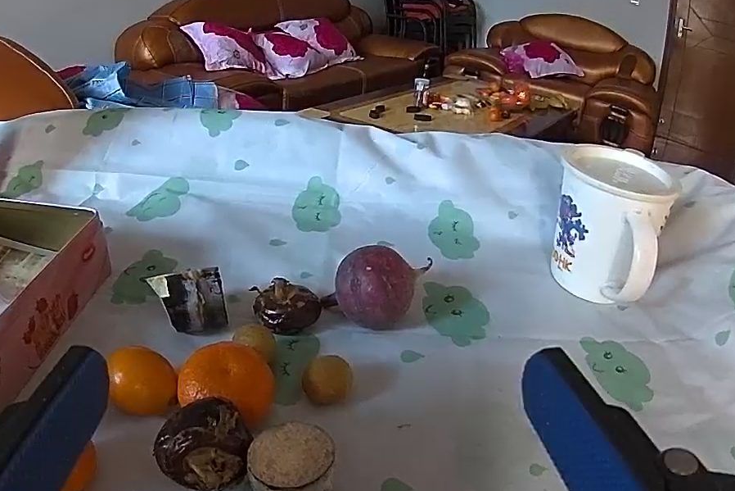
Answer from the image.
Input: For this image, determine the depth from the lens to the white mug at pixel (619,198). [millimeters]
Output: 287 mm
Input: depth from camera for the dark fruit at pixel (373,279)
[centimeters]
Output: 28.9 cm
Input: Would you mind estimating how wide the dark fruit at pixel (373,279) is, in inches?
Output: 1.9 in
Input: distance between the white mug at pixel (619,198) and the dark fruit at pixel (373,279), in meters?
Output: 0.173 m
